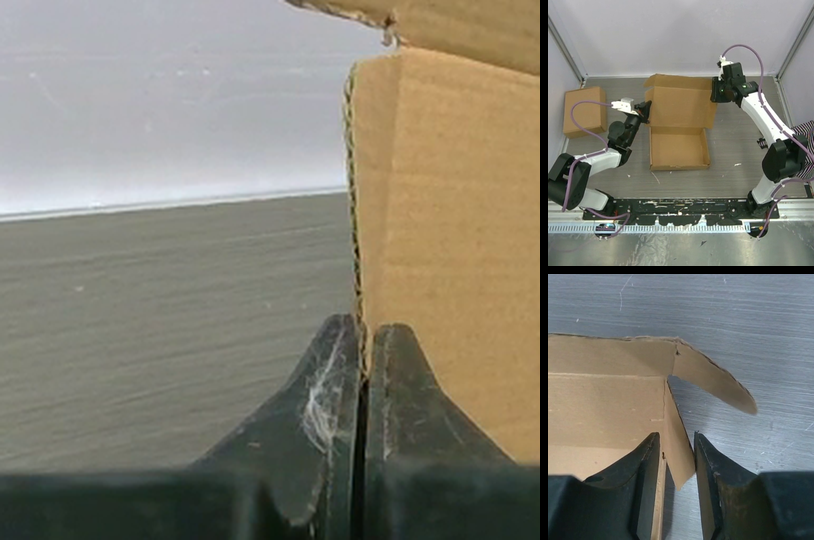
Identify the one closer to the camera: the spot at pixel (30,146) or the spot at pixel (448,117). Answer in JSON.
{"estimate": "spot at pixel (448,117)"}

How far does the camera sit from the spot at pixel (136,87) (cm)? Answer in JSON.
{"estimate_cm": 53.6}

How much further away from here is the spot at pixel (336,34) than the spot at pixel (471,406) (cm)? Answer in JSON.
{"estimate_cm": 36.3}

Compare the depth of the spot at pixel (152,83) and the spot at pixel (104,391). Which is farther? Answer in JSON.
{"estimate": "spot at pixel (152,83)"}

